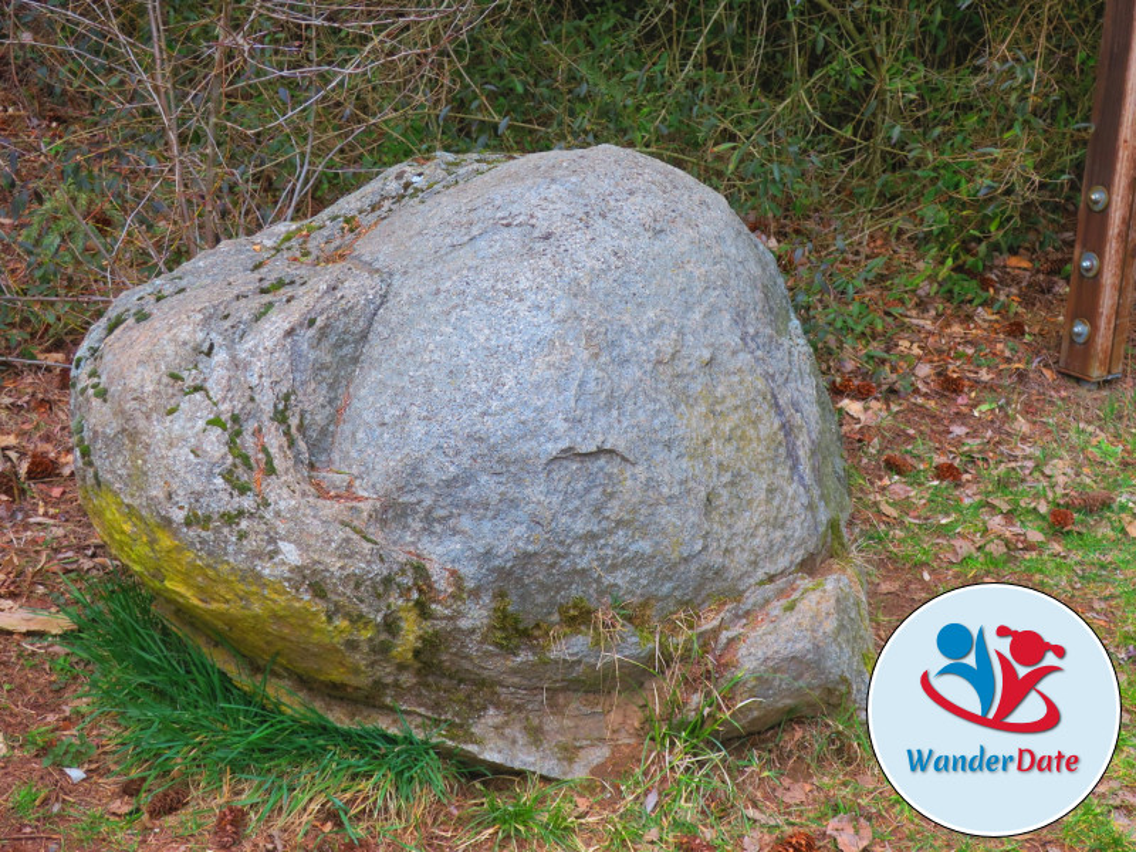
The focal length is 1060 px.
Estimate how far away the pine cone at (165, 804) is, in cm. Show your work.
Edges: (146, 812), (189, 790)
Physical size: about 12.9 cm
Size in pixels = sqrt((189 - 146)^2 + (812 - 790)^2) = 48 px
Distance from the camera = focal length * physical size / size in pixels = 1060 * 12.9 / 48 = 284.9 cm
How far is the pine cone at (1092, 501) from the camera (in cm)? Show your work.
Edges: (1065, 505), (1114, 498)
Physical size: about 19.8 cm
Size in pixels = sqrt((1114 - 1065)^2 + (505 - 498)^2) = 49 px
Distance from the camera = focal length * physical size / size in pixels = 1060 * 19.8 / 49 = 428.3 cm
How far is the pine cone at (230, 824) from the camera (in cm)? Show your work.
Edges: (235, 805), (222, 849)
Physical size: about 11.9 cm
Size in pixels = sqrt((235 - 222)^2 + (849 - 805)^2) = 46 px
Distance from the camera = focal length * physical size / size in pixels = 1060 * 11.9 / 46 = 274.2 cm
